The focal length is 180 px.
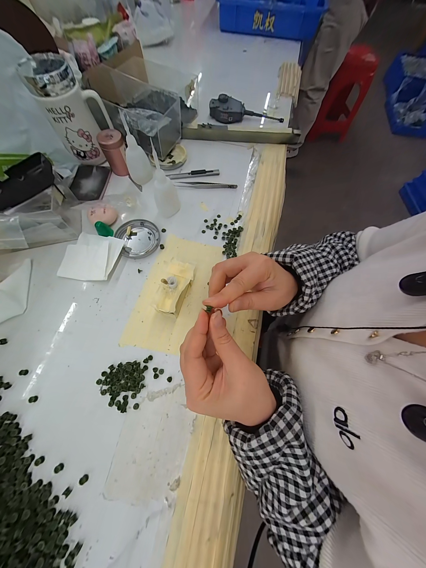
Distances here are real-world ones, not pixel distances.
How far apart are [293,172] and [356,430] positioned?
5.844 feet

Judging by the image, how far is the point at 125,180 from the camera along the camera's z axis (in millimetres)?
392

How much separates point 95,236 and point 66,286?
0.318 feet

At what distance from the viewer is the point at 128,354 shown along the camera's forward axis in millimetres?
262

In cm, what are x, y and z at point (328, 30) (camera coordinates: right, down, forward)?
(62.1, -135.8, 97.3)

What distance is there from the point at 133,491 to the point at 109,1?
3.870ft

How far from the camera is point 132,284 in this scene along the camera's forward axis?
0.301 metres

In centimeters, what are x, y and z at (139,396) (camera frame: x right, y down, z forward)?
(-9.9, 15.2, 24.5)

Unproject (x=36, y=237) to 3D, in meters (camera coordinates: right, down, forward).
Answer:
(-0.294, -0.078, 0.302)

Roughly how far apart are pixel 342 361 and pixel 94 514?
320mm

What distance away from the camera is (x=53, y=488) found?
20.7 cm

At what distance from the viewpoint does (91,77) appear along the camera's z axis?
0.398m

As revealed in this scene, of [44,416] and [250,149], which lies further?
[250,149]

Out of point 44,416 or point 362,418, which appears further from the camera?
point 44,416

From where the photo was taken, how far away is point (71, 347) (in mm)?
264

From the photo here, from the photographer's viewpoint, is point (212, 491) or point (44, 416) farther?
point (44, 416)

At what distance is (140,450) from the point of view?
0.736ft

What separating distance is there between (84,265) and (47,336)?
11.8cm

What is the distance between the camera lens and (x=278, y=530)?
187 millimetres

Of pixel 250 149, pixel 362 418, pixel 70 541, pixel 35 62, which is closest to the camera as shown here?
pixel 362 418

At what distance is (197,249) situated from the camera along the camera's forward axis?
1.081 feet

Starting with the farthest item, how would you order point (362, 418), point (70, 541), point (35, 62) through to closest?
point (35, 62), point (70, 541), point (362, 418)

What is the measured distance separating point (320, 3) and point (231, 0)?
28.8 centimetres
